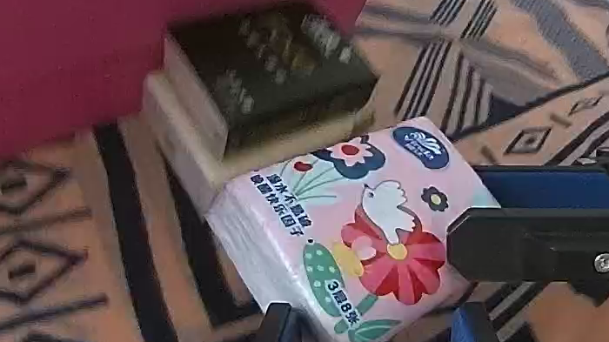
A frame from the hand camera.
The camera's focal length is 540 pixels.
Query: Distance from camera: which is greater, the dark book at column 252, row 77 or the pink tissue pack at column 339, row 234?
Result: The dark book
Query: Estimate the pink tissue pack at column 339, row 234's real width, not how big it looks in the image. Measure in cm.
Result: 5.1 cm
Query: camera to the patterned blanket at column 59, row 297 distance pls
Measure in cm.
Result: 13.9 cm
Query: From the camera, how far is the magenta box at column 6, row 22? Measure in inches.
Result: 4.6 in
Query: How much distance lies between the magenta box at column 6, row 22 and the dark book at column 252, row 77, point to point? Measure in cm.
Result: 7.8 cm
